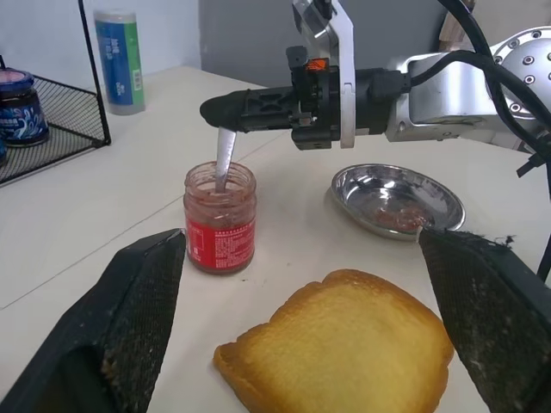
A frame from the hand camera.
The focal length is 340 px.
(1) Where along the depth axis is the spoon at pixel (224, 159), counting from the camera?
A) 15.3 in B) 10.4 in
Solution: B
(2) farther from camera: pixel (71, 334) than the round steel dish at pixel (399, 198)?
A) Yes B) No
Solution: B
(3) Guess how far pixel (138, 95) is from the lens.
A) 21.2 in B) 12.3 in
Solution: A
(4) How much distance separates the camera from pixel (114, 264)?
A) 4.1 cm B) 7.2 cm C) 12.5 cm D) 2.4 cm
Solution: B
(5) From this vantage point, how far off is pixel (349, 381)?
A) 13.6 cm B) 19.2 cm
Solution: B
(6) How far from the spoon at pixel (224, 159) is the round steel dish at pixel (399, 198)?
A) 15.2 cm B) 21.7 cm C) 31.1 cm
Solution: B
